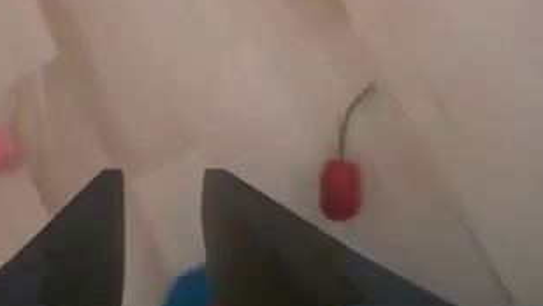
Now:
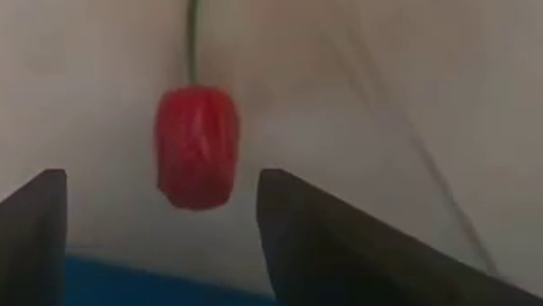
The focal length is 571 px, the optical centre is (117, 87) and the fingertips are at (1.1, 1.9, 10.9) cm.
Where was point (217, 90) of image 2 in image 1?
[353, 163]
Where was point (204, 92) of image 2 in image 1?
[346, 163]
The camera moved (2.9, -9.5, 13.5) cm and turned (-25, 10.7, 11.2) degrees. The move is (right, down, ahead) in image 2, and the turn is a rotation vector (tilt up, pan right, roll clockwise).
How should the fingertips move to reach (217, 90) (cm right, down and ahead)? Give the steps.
Same point in image 1: (353, 163)
Lens distortion: small
With the camera's turn undone = (353, 163) rotated by (25, -10.7, -11.2) degrees = (229, -126)
Parallax in y = -126 - 90 = -216 px
Pixels from centre = -126 - 87 = -213 px
Depth = (focal length * move down - pixels from centre * move ahead) / parallax = (571 * (-9.5) - (-213) * 13.5) / (-216) = (-5424.5 - (-2875.5)) / (-216) = -2549 / (-216) = 11.8 cm
Right of the camera = (x - centre x) * depth / focal length = (217 - 117) * 11.8 / 571 = 2.1 cm
Down from the camera = (y - centre y) * depth / focal length = (90 - 87) * 11.8 / 571 = 0.1 cm
From the fingertips = (right, down, depth) - fingertips = (2.1, 0.1, 11.8) - (1.1, 1.9, 10.9) = (1.0, -1.8, 0.9) cm
If I closed now, would that point be between the fingertips? maybe
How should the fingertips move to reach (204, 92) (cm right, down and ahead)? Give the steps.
Same point in image 1: (346, 163)
Lens distortion: small
With the camera's turn undone = (346, 163) rotated by (25, -10.7, -11.2) degrees = (223, -125)
Parallax in y = -125 - 92 = -217 px
Pixels from centre = -125 - 87 = -212 px
Depth = (focal length * move down - pixels from centre * move ahead) / parallax = (571 * (-9.5) - (-212) * 13.5) / (-217) = (-5424.5 - (-2862)) / (-217) = -2562.5 / (-217) = 11.8 cm
Right of the camera = (x - centre x) * depth / focal length = (204 - 117) * 11.8 / 571 = 1.8 cm
Down from the camera = (y - centre y) * depth / focal length = (92 - 87) * 11.8 / 571 = 0.1 cm
From the fingertips = (right, down, depth) - fingertips = (1.8, 0.1, 11.8) - (1.1, 1.9, 10.9) = (0.7, -1.8, 0.9) cm
If I closed now, would that point be between the fingertips? maybe
